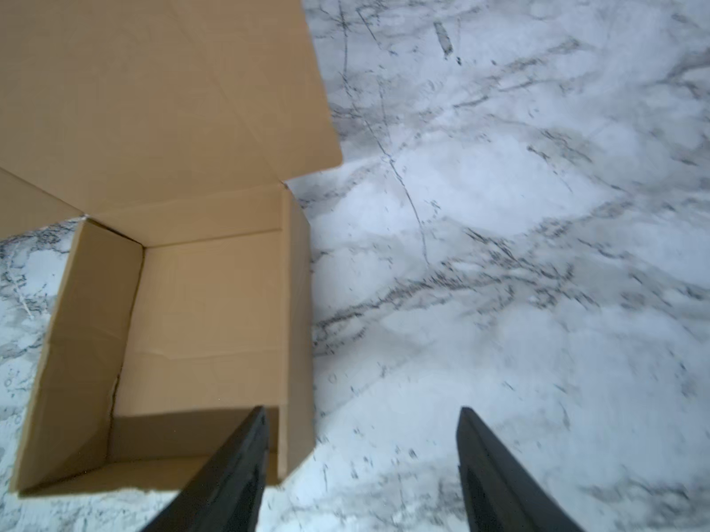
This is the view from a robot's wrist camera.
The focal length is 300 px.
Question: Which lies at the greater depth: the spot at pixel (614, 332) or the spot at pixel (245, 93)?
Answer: spot at pixel (614, 332)

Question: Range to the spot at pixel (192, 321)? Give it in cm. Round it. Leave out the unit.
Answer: 23

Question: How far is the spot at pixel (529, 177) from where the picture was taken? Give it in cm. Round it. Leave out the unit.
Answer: 22

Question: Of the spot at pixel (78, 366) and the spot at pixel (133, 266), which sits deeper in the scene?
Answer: spot at pixel (133, 266)

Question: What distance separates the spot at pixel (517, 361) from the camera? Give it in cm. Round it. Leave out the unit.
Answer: 19

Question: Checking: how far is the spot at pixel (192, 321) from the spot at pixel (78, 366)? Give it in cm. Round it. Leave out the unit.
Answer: 7

